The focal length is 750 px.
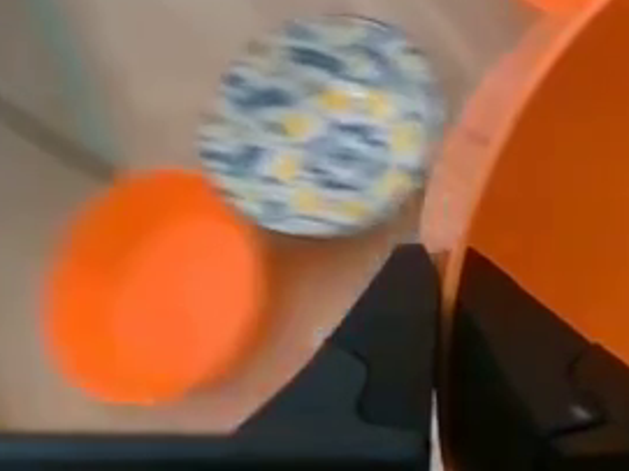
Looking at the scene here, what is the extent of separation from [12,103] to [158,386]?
6.43 inches

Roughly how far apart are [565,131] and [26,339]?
400 mm

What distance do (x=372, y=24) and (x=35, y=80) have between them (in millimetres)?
268

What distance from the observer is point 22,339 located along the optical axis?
0.46 meters

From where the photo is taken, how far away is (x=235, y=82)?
403mm

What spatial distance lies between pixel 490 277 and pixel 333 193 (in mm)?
319

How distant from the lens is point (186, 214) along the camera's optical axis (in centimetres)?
43.3

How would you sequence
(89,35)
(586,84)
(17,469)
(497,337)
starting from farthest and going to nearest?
(89,35) > (586,84) > (497,337) > (17,469)

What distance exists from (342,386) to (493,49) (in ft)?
1.26

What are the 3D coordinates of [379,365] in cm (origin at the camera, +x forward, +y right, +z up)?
(7.0, 0.6, -1.2)

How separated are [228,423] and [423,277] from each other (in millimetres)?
326

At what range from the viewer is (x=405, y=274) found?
93 millimetres

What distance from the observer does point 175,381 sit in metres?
0.41

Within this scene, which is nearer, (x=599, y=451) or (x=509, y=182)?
(x=599, y=451)

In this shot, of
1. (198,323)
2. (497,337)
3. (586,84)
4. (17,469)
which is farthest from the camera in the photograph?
(198,323)

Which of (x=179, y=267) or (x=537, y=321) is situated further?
(x=179, y=267)

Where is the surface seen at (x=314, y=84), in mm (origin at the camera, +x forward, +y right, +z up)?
(420, 1, 85)

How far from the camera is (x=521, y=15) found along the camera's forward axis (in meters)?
0.42

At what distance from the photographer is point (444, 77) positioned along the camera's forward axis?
0.42 metres

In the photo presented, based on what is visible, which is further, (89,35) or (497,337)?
(89,35)

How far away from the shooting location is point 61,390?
44.1 centimetres

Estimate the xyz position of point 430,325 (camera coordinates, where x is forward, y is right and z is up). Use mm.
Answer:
(79, 12, -9)

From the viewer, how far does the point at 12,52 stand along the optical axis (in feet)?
1.80
